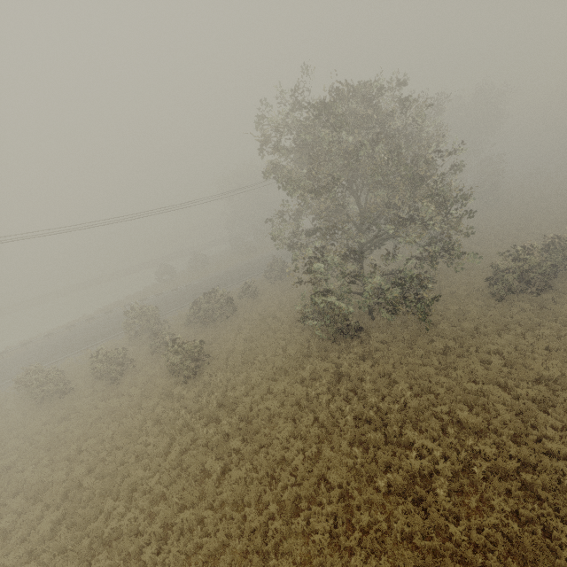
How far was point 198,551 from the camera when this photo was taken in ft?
31.1

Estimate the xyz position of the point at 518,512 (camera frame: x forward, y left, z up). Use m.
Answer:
(8.53, -7.08, -6.89)

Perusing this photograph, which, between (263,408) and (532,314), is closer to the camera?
(263,408)

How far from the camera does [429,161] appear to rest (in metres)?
13.7

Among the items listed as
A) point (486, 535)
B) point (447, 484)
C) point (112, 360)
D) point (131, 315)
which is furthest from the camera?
point (131, 315)

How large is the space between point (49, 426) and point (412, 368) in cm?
2097

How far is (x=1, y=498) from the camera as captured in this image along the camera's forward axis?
13.3 meters

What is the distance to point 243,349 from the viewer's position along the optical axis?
20.5 m

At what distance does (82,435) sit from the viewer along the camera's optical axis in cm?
1608

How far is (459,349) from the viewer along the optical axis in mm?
15070

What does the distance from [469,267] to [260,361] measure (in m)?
19.1

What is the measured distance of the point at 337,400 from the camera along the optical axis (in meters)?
13.7

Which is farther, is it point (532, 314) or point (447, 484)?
point (532, 314)

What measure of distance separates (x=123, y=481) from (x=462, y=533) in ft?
43.5

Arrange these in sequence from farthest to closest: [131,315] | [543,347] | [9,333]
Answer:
[9,333]
[131,315]
[543,347]

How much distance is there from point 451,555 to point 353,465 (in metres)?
3.58

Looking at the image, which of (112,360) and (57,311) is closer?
(112,360)

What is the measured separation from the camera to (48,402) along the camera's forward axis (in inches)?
766

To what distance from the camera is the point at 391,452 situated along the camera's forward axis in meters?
10.8

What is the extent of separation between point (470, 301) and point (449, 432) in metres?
11.5

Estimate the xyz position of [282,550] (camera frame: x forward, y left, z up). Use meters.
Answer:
(8.75, 0.04, -8.24)

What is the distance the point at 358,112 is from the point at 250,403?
1579 centimetres
